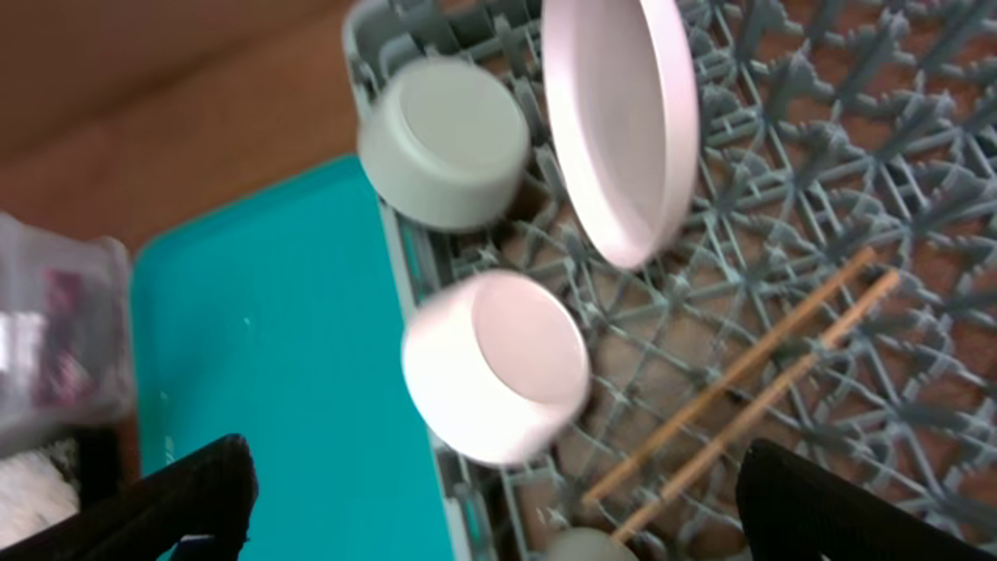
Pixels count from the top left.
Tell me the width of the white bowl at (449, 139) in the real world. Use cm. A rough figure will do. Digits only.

11

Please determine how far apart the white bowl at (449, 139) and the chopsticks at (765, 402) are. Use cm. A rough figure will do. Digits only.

26

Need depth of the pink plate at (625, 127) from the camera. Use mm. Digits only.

301

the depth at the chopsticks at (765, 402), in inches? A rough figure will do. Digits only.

13

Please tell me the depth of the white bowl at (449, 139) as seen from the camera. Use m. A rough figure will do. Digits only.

0.32

